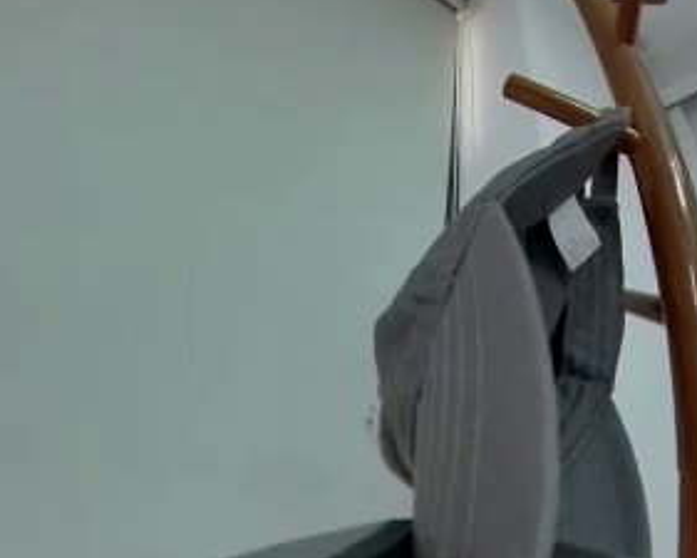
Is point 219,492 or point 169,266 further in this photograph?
point 169,266

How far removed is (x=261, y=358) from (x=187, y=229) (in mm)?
217

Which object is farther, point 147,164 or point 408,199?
point 408,199

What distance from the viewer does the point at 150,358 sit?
47.4 cm

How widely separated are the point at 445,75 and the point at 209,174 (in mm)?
704

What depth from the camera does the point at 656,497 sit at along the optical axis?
52.9cm

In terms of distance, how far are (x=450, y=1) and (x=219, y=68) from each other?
0.86 metres

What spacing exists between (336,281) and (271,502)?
1.175 feet

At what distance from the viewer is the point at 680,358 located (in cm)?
12.6

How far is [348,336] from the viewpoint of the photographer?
0.61m

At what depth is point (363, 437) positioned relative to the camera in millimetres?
563

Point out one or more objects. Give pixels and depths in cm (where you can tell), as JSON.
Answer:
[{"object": "stand", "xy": [688, 358], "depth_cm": 12.2}, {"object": "brim", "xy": [477, 432]}]

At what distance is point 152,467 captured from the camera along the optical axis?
16.87 inches

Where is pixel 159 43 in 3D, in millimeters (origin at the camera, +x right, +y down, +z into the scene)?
(-341, -421, 613)

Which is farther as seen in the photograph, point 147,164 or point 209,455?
point 147,164

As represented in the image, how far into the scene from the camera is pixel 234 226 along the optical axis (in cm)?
58.3

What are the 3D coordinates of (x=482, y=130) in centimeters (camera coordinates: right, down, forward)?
(29.7, -35.4, 81.7)

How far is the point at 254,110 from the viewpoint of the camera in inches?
25.95
